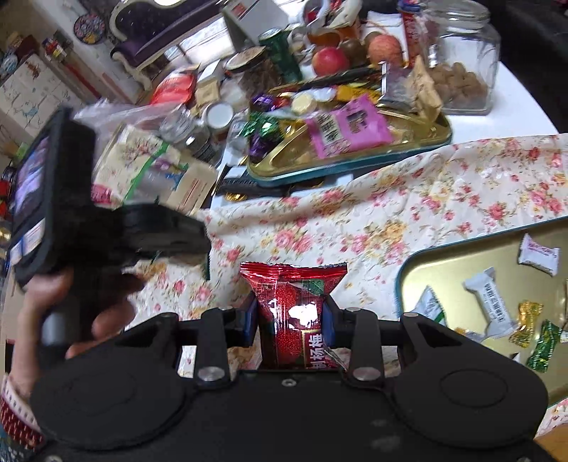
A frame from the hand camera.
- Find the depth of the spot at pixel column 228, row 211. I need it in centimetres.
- 36.0 centimetres
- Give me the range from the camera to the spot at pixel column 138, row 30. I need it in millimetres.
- 1571 millimetres
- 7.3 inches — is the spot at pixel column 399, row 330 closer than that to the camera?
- Yes
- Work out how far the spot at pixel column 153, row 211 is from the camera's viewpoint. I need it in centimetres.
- 12.8 centimetres
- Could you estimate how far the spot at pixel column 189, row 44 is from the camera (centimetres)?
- 211.1 centimetres
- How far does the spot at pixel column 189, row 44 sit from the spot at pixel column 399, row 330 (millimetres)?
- 3056 millimetres
